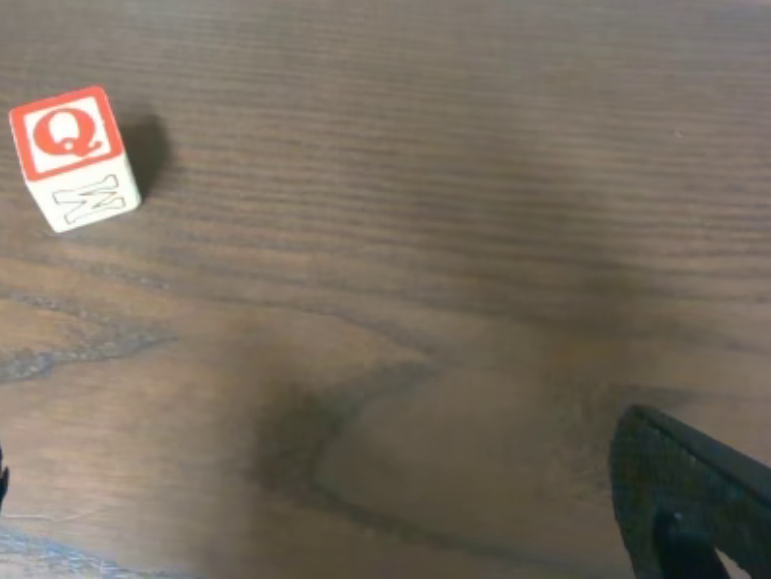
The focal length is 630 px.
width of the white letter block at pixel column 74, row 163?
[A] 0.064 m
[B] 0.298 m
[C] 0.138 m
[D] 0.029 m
D
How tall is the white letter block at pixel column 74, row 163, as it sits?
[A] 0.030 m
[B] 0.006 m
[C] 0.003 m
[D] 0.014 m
A
